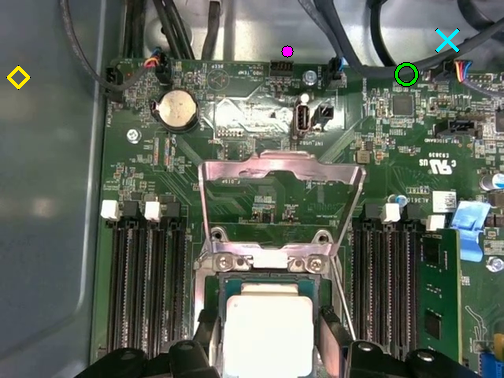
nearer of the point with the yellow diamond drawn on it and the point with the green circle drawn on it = the point with the yellow diamond drawn on it
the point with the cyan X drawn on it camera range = 18.9 centimetres
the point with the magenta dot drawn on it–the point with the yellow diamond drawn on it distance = 13.8 centimetres
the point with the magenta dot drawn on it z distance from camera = 18.7 centimetres
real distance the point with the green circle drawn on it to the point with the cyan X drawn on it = 4.6 centimetres
